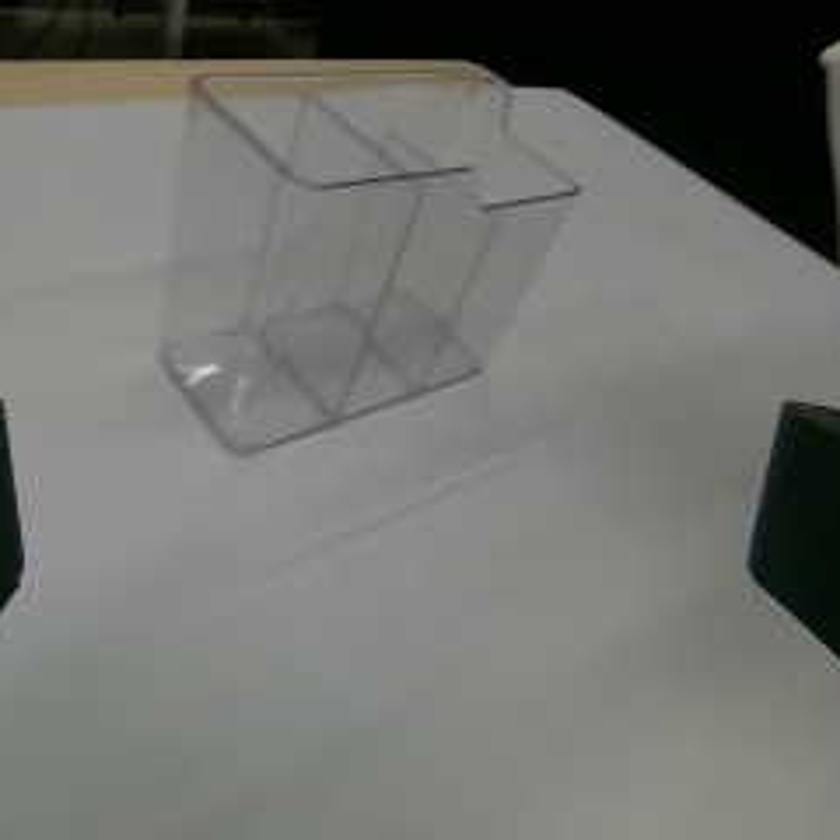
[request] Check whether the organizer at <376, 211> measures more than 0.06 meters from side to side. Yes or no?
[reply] yes
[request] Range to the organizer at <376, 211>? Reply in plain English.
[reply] The depth of the organizer at <376, 211> is 0.204 meters.
